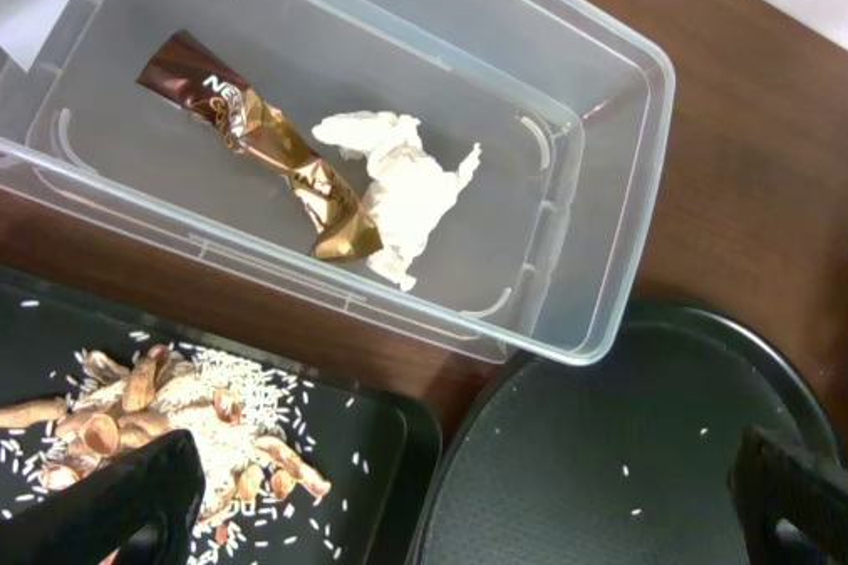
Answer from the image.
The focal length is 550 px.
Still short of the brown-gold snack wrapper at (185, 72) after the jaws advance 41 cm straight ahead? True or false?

false

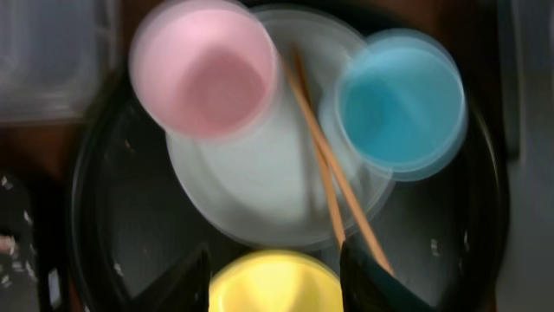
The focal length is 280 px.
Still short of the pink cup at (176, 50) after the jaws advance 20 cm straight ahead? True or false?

false

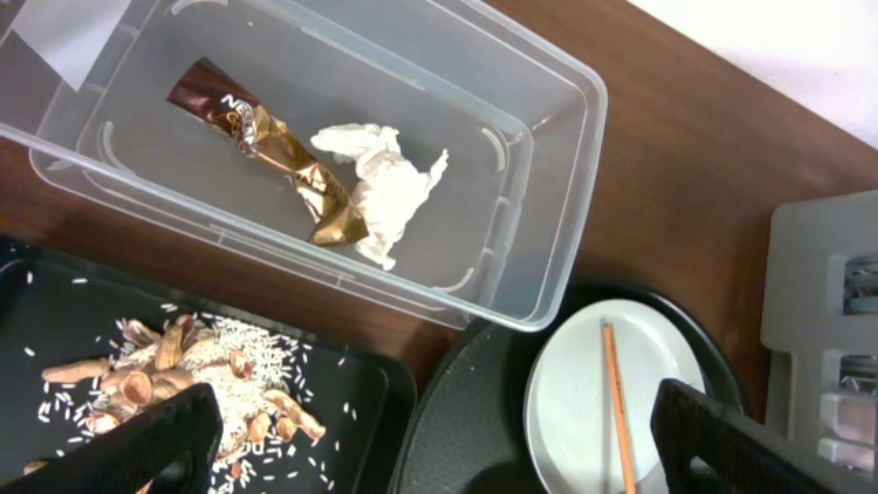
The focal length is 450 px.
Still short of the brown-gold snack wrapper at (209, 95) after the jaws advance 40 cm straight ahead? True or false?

false

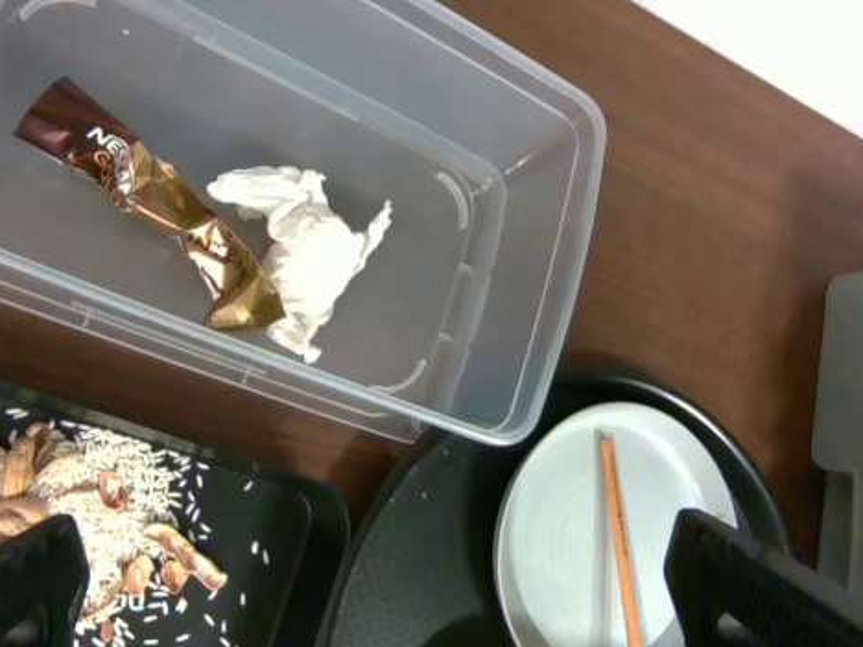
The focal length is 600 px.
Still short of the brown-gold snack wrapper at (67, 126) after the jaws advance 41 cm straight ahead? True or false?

false

